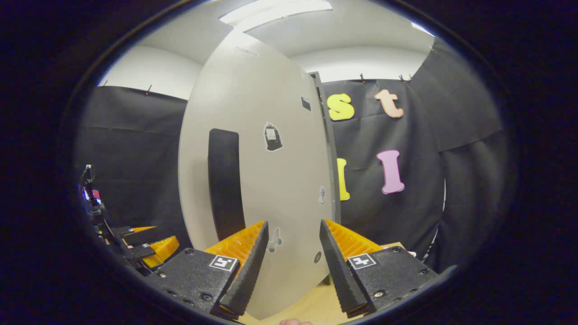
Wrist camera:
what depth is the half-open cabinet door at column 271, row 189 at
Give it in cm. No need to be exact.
22
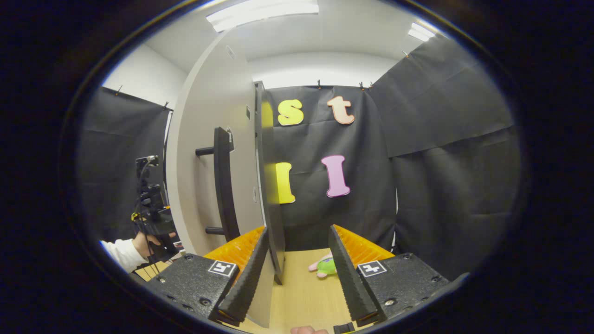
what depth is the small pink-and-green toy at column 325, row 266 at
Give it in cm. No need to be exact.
55
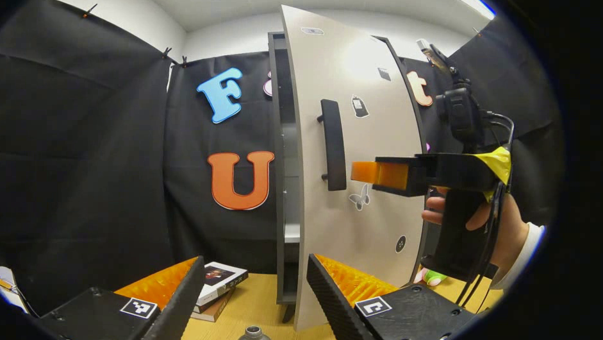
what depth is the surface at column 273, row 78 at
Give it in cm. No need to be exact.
45
